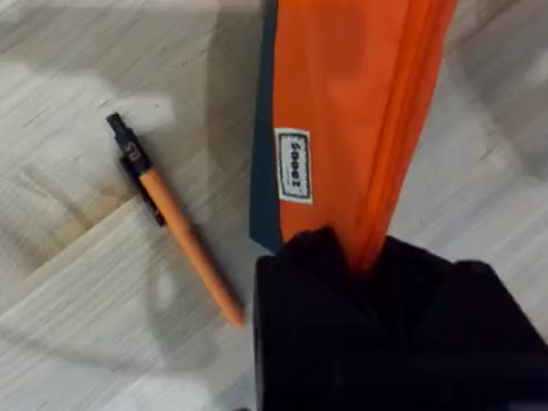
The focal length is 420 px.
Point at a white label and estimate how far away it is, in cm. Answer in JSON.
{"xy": [292, 138], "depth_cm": 20.0}
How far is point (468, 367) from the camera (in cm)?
10.0
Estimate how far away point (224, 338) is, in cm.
26.4
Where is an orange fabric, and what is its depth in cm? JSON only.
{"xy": [359, 46], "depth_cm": 16.5}
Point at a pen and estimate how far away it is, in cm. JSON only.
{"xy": [138, 167], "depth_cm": 21.7}
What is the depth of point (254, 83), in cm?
23.2
